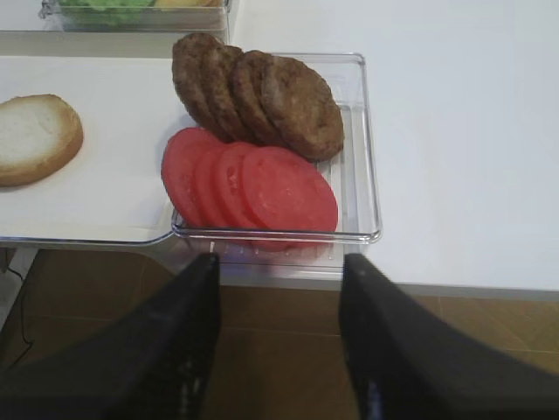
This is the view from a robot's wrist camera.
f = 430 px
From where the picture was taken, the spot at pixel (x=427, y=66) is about 44.1 cm away.
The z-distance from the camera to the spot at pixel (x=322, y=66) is 38.0 cm.
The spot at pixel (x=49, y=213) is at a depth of 33.2 cm.
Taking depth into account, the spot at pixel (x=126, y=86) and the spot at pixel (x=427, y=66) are 30.6 cm apart.
